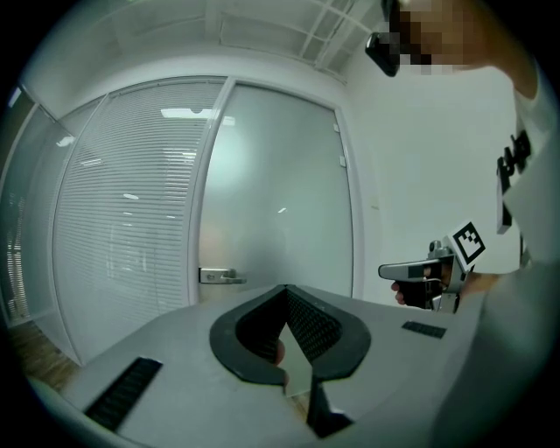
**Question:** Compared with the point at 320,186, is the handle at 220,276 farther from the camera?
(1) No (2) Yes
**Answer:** 1

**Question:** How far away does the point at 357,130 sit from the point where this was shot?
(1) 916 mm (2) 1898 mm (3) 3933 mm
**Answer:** 1

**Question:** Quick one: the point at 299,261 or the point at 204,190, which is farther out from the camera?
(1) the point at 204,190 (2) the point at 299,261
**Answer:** 2

